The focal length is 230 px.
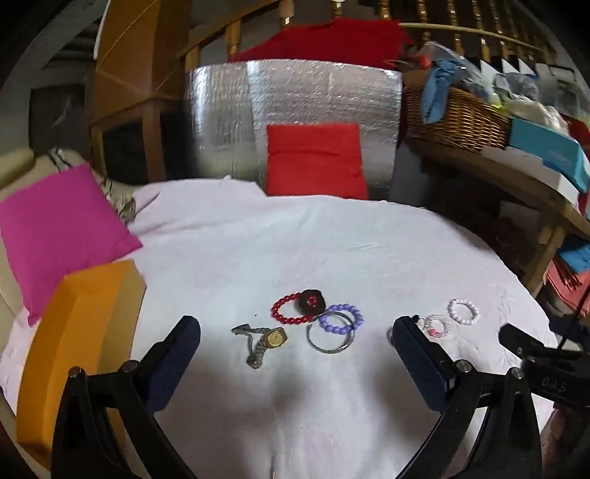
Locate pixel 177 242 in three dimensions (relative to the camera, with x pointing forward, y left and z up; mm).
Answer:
(515, 294, 26)

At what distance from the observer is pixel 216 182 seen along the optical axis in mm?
682

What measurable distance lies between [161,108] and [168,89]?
0.426 ft

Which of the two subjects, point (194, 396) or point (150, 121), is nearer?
point (194, 396)

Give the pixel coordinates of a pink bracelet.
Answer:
(437, 328)

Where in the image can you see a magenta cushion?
[55,228]

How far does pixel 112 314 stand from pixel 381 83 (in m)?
1.18

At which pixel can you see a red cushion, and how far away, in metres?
[315, 158], 0.852 metres

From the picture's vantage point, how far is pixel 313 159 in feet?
2.79

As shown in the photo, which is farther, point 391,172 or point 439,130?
point 391,172

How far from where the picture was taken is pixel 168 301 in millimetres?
330

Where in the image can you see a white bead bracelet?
[463,311]

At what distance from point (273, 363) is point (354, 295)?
169 mm

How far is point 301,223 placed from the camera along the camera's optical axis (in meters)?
0.57

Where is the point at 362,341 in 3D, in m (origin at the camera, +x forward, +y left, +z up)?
(0.273, -0.089, -0.116)

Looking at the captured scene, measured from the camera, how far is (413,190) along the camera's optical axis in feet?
3.48

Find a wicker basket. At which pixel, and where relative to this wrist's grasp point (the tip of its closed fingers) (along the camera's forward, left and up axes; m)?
[454,118], offset (0.380, -0.530, 0.483)

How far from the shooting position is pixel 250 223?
580 mm

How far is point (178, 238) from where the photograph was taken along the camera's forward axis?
1.758 ft

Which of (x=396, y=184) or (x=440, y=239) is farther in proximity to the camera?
(x=396, y=184)

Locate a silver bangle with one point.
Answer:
[330,337]

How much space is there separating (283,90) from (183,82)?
0.50 m

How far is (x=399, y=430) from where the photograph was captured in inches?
6.49
